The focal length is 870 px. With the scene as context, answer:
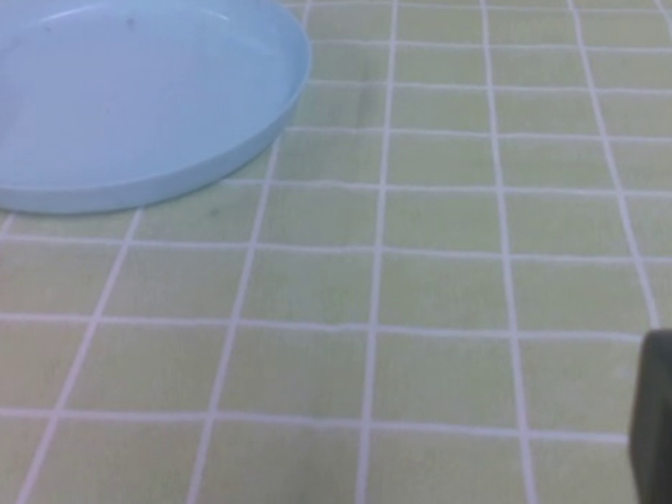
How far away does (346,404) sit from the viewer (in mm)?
274

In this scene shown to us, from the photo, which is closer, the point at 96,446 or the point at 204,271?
the point at 96,446

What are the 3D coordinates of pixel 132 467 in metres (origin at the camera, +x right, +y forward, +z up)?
(-0.060, 0.261, -0.063)

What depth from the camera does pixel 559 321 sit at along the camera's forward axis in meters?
0.295

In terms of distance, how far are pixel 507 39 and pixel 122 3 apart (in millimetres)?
196

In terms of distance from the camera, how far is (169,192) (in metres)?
0.342

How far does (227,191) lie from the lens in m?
0.349

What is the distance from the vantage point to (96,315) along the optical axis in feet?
1.000

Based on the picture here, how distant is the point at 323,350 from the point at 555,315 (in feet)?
0.265

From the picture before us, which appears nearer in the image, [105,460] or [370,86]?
[105,460]

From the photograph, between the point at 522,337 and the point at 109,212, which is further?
the point at 109,212

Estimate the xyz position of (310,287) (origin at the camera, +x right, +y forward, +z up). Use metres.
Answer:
(-0.009, 0.310, -0.013)

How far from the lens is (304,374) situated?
0.283 metres

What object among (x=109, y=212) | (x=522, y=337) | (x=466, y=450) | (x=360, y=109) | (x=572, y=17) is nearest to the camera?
(x=466, y=450)

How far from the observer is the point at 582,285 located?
30.6 centimetres

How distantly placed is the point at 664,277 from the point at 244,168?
0.555ft

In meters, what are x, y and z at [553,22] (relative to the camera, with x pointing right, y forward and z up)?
(0.110, 0.434, 0.116)

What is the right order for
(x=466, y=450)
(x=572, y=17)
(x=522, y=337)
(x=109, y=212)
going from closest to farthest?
(x=466, y=450) → (x=522, y=337) → (x=109, y=212) → (x=572, y=17)

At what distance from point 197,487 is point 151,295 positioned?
3.14 inches

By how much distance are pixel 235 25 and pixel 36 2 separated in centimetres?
9.8

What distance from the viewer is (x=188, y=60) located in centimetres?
41.7

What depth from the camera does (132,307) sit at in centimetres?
30.7
